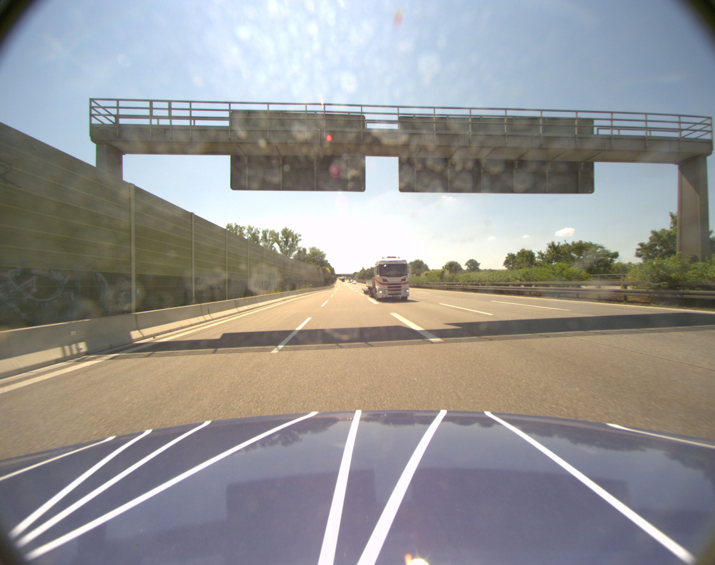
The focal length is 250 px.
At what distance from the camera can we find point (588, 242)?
39665 millimetres

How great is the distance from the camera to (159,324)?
881 centimetres

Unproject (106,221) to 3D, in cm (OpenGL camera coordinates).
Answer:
(-892, 223, -888)

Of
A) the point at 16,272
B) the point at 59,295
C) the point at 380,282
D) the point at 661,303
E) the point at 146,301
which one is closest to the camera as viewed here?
the point at 16,272

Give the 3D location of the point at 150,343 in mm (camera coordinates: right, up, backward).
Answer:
(-6592, -1848, -7931)

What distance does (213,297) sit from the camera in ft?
52.0

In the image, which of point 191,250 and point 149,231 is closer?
point 149,231

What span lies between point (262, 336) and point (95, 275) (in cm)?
604

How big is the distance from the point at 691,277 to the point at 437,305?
10.6 metres

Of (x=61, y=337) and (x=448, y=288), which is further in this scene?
(x=448, y=288)

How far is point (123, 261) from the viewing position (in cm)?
952

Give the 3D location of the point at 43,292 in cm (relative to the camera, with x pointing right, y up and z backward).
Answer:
(-881, -21, -700)

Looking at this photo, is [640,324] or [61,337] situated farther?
[640,324]

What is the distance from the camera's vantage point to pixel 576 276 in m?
17.3

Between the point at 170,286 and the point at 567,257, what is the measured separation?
172ft

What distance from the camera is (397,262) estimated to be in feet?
73.0

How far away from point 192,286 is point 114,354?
770cm

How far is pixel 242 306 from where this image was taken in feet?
52.0

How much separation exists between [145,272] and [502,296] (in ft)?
78.5

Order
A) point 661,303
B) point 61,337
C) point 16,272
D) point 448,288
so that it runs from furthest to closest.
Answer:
point 448,288 → point 661,303 → point 16,272 → point 61,337

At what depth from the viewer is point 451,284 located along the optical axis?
34.0 m

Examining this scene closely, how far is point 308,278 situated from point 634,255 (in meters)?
46.0

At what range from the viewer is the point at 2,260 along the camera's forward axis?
6185mm
